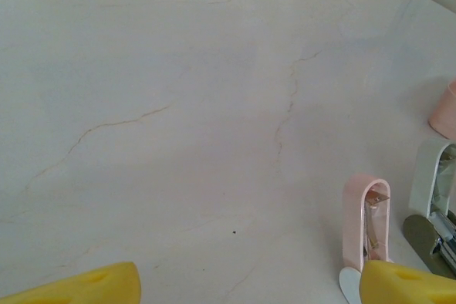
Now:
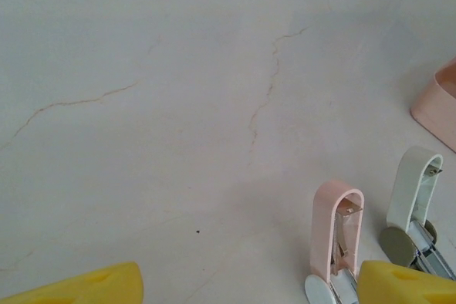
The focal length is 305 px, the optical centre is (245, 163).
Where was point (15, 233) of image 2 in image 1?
[73, 234]
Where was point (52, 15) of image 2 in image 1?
[96, 52]
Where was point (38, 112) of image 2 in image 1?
[87, 132]
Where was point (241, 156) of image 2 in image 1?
[269, 165]
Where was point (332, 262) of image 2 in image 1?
[365, 253]
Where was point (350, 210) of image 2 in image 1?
[378, 198]
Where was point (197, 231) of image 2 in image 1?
[234, 232]
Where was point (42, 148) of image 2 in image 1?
[93, 162]
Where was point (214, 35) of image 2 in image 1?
[237, 62]
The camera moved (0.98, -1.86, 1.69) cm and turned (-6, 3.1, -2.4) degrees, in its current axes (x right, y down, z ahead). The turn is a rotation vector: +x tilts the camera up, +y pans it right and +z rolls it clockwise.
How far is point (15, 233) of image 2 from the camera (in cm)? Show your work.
Match in image 1: (73, 234)
Lens distortion: small
Without the rotation = (73, 234) rotated by (6, -3.1, 2.4) degrees = (52, 195)
Disparity in y = 195 - 233 = -38 px
Pixels from centre = 195 - 163 = 32 px
Depth = (focal length * move down - pixels from centre * move ahead) / disparity = (305 * (-1.86) - 32 * 1.69) / (-38) = (-567.3 - 54.08) / (-38) = -621.38 / (-38) = 16.4 cm
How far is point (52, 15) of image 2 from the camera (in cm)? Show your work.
Match in image 1: (96, 52)
Lens distortion: small
Without the rotation = (96, 52) rotated by (6, -3.1, 2.4) degrees = (73, 3)
Disparity in x = 73 - 52 = 21 px
Pixels from centre = 73 - 245 = -172 px
Depth = (focal length * move right - pixels from centre * move ahead) / disparity = (305 * 0.98 - (-172) * 1.69) / 21 = (298.9 - (-290.68)) / 21 = 589.58 / 21 = 28.1 cm
